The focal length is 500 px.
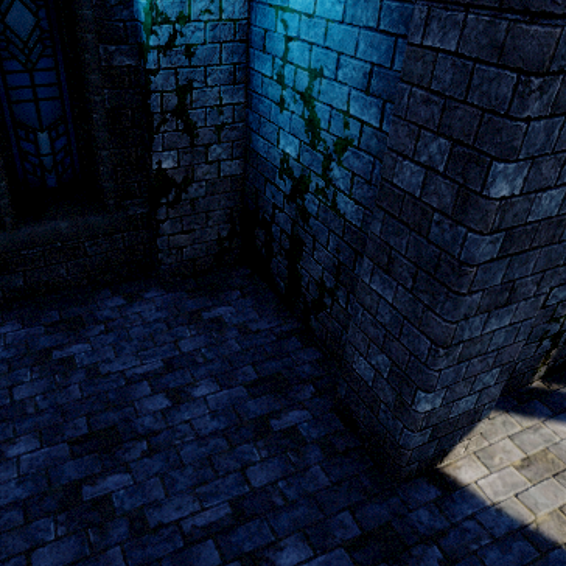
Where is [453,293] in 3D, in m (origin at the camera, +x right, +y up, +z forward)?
(0.89, -0.05, 2.81)

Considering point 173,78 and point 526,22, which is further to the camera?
point 173,78

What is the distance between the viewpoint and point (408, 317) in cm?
318

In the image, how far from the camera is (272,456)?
12.6 ft

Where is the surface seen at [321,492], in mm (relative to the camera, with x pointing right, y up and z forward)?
(244, -1473, 3641)

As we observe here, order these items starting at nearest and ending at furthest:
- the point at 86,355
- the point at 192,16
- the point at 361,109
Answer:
the point at 361,109
the point at 192,16
the point at 86,355

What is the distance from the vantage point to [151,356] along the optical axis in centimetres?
454

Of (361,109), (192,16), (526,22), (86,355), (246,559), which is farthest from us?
(86,355)

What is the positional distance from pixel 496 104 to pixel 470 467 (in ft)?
9.00

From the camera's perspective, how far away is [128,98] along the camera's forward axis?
14.7 feet

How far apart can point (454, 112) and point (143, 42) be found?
282 cm

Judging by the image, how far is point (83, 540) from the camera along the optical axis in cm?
315

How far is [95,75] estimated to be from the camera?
4111 mm

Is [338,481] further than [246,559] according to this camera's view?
Yes

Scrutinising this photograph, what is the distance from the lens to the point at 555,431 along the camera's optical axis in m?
4.34

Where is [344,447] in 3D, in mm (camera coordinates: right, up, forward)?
(445, -1256, 3975)

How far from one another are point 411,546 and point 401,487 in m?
0.42

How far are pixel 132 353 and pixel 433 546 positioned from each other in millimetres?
2810

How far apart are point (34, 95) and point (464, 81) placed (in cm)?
379

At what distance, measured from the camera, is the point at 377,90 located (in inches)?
133

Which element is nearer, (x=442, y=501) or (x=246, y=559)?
(x=246, y=559)

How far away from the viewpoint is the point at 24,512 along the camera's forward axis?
3.23 meters

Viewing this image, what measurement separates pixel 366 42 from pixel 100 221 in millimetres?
3003
